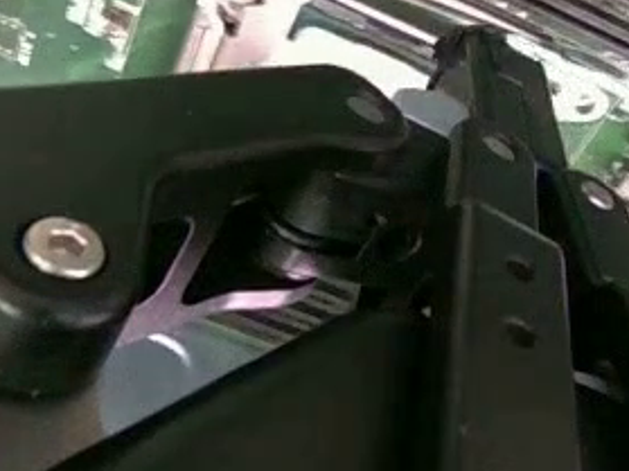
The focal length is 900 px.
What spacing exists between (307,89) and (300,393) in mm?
46

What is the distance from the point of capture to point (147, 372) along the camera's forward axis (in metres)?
0.26

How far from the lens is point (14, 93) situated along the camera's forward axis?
0.09 metres

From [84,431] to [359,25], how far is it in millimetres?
134

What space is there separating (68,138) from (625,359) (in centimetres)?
6.1

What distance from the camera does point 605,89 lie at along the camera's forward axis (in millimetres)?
197

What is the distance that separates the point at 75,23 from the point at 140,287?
14.9 cm

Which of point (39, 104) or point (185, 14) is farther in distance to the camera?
point (185, 14)

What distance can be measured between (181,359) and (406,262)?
6.63 inches

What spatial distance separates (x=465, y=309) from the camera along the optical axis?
0.08 meters

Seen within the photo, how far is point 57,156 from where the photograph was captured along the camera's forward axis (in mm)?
86

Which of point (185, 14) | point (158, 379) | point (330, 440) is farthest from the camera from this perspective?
point (158, 379)

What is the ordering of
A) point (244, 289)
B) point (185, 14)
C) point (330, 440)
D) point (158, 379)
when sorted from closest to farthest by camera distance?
point (330, 440)
point (244, 289)
point (185, 14)
point (158, 379)

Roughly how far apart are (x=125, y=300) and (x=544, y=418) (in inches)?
1.43

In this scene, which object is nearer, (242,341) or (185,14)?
(185,14)

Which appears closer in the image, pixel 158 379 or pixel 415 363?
pixel 415 363

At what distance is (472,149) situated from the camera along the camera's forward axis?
0.12 meters

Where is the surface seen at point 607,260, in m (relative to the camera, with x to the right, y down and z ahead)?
(0.037, 0.003, 0.110)

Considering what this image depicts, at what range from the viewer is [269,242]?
11.3 centimetres

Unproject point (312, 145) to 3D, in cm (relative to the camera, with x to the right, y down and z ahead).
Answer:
(0.0, -1.1, 10.4)

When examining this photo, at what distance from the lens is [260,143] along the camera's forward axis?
0.10m

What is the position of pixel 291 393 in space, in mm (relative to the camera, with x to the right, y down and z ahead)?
(-2, 13, 79)

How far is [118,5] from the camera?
0.21m
